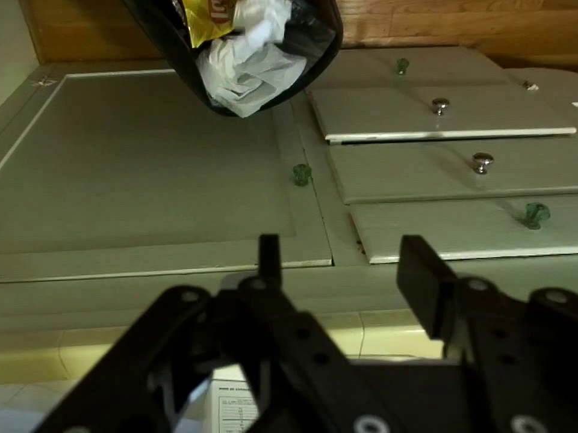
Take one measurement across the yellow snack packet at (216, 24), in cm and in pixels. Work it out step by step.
Real size: about 5.8 cm
Edge pixels: (186, 24), (233, 24)
Size in the image = 233 - 186 = 47 px
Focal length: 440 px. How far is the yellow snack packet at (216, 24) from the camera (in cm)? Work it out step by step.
Depth = focal length * real size / size in the image = 440 * 5.8 / 47 = 54.3 cm
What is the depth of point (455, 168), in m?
0.670
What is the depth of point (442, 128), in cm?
75.0
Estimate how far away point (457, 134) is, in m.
0.740
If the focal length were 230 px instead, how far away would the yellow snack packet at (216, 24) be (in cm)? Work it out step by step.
Depth = focal length * real size / size in the image = 230 * 5.8 / 47 = 28.4 cm
